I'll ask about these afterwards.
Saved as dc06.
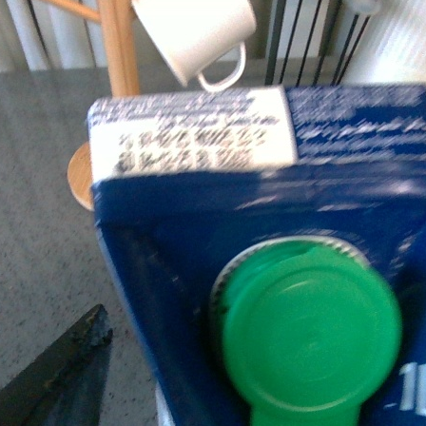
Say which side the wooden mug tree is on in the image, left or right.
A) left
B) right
A)
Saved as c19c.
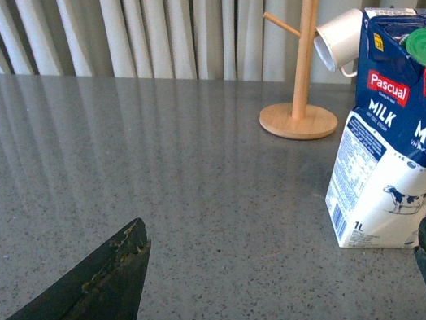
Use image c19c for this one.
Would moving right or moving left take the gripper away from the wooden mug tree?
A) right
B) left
B)
